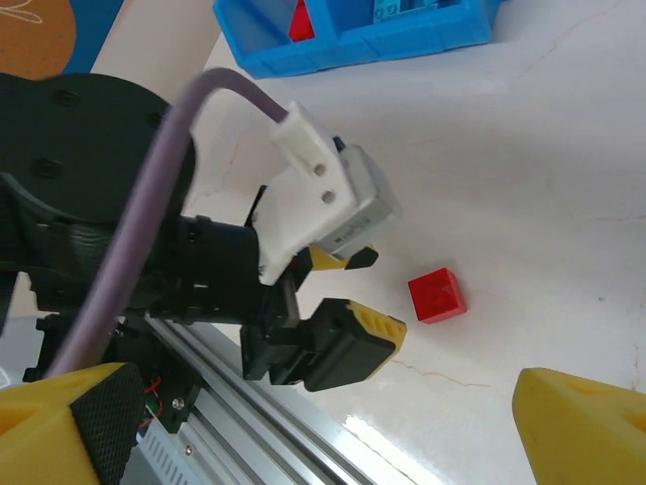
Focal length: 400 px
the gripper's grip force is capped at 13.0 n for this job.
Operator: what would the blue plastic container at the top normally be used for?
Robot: it's normally used for holding and sorting small items.
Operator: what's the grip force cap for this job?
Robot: the grip force is capped at 13.0 n.
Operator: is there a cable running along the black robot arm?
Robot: yes, a purple-grey cable runs along it.
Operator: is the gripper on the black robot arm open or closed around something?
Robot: it's open, with nothing held between its fingers.
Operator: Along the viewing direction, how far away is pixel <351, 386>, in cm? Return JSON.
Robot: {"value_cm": 33.1}
